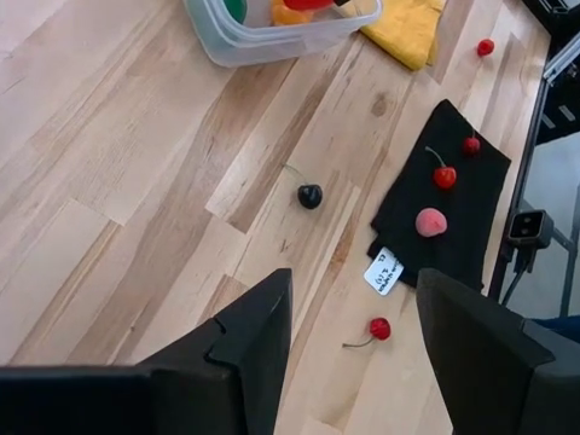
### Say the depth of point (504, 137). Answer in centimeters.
56.5 cm

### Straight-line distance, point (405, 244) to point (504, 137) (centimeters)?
27.9 cm

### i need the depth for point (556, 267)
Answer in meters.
2.015 m

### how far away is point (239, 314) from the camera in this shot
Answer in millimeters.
77 mm

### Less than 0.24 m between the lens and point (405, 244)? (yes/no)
no

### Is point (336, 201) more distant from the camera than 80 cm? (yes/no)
no

